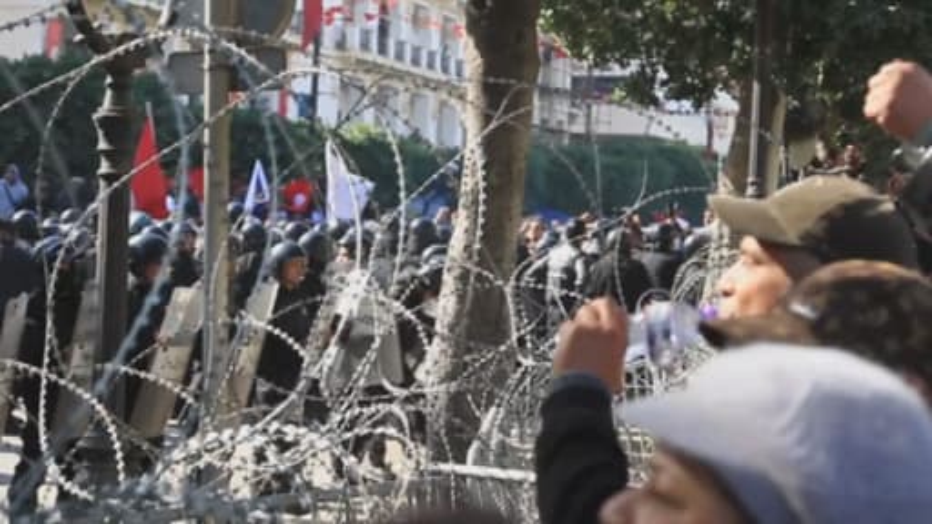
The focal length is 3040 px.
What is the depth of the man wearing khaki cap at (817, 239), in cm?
452.4
